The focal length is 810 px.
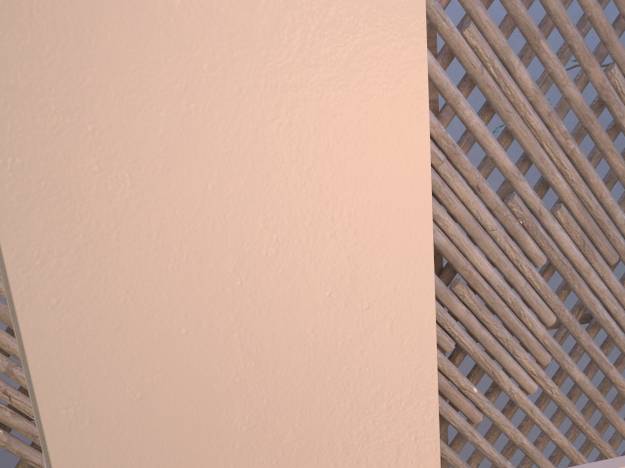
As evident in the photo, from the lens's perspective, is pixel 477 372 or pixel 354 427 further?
pixel 477 372

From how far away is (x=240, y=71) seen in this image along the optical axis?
294mm

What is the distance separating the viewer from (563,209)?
2107mm

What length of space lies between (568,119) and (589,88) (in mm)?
152

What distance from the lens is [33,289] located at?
0.27 meters

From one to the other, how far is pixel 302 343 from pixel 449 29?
5.71 feet

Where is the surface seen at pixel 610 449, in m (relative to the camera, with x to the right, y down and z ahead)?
(0.85, 0.57, 2.21)

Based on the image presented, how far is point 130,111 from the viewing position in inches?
11.2

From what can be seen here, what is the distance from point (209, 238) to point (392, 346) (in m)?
0.08

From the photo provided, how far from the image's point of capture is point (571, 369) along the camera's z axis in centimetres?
214

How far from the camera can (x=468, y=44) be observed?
78.7 inches

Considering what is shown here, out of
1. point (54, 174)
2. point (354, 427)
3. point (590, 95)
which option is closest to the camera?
point (54, 174)

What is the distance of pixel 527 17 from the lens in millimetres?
2041

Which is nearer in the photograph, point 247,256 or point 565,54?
point 247,256

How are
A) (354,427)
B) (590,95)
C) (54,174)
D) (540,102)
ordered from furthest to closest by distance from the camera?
(590,95) → (540,102) → (354,427) → (54,174)

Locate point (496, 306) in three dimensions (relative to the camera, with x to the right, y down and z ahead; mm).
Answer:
(447, 167, 2031)

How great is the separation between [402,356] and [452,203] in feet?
5.52

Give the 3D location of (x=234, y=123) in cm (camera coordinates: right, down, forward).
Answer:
(-2, -3, 29)

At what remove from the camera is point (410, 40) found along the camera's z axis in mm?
313

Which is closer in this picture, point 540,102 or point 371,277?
point 371,277

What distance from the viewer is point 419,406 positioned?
317mm

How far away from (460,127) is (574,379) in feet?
5.59

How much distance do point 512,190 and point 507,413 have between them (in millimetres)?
550
